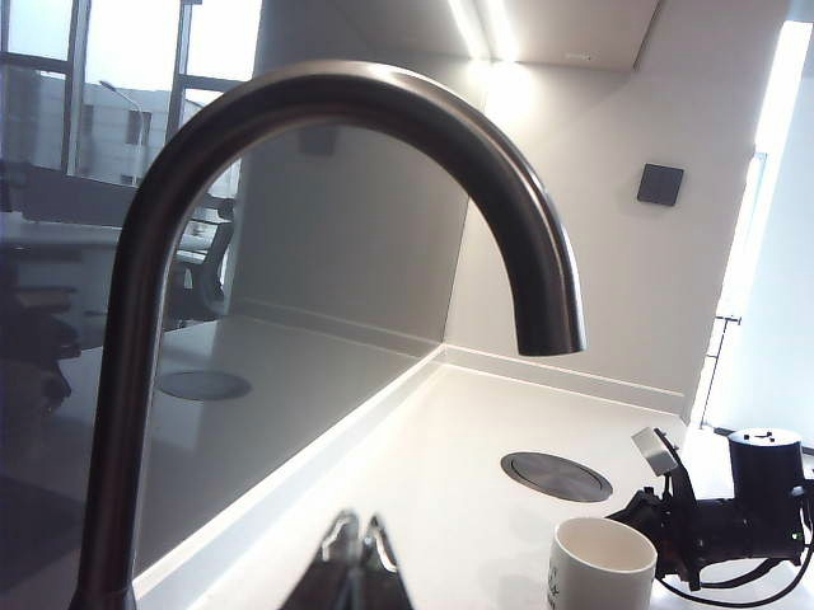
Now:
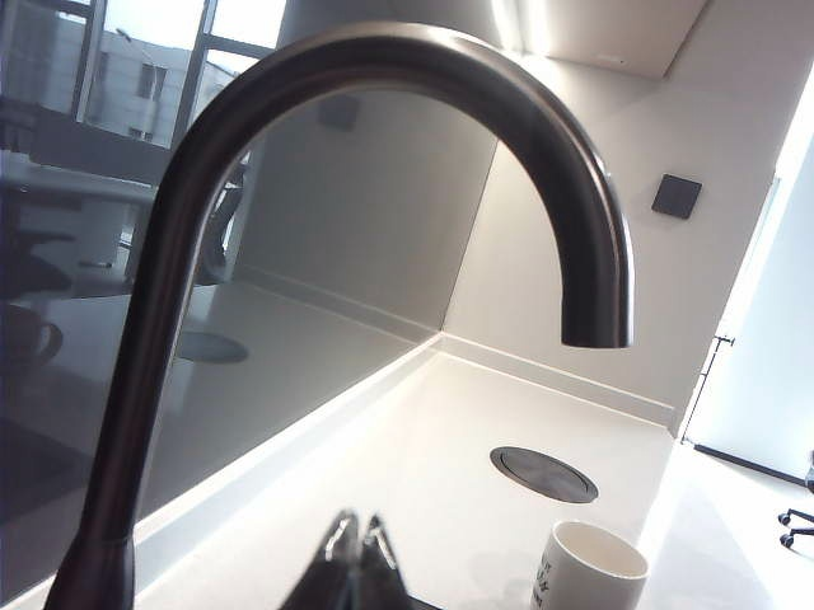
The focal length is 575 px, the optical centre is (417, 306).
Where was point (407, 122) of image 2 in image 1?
[382, 144]
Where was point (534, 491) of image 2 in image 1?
[547, 494]
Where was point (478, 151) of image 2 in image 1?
hidden
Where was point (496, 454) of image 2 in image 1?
[507, 461]
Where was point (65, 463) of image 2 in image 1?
[72, 516]
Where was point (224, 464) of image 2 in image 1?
[233, 500]
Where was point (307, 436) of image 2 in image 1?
[314, 463]
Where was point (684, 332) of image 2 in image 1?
[684, 318]
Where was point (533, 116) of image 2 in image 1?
[467, 143]
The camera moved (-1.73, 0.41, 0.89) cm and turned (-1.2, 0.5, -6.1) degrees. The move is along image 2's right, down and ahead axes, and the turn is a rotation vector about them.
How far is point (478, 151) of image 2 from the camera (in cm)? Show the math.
In image 1: hidden, so can't triangulate
Estimated depth: about 123.1 cm
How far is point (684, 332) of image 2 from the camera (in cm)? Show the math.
In image 1: (684, 318)
Lens distortion: small
Corrected for the turn = (684, 318) rotated by (1.2, -0.5, 6.1) degrees = (676, 334)
Shift in x = 676 - 684 = -8 px, too small to triangulate
Estimated depth: about 128.9 cm
